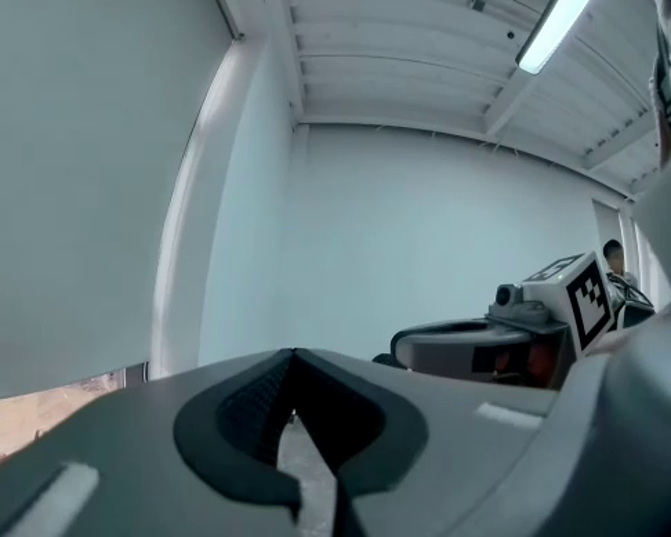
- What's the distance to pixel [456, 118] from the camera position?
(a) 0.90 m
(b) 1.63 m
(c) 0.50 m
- b
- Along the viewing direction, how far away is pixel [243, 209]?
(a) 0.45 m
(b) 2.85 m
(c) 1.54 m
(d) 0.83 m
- d
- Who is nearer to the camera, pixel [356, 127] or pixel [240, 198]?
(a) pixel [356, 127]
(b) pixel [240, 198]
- b
